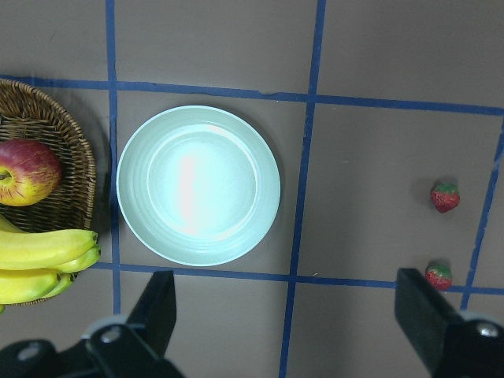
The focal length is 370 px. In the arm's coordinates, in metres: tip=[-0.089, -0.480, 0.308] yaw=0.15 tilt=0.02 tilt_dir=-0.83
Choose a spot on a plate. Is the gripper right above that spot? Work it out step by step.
Plate: at (197, 185)
Spot straight below the gripper: (271, 167)
Gap right in the image ≈ -0.093 m
Gap up in the image ≈ -0.023 m
Image right, in the arm's axes = (cos(yaw), sin(yaw)) = (cos(0.15), sin(0.15)) = (0.989, 0.149)
Image up, in the arm's axes = (-sin(yaw), cos(yaw)) = (-0.149, 0.989)
Move = gap right × image right + gap up × image up = -0.093 × (0.989, 0.149) + (-0.023) × (-0.149, 0.989) = (-0.089, -0.037) m
Target = tip + move = (-0.089, -0.480) + (-0.089, -0.037) = (-0.178, -0.517) m
Distance to move = √((-0.089)² + (-0.037)²) = 0.096 m
Lined up (within 0.02 m)? 0.096 ≥ 0.02, so no
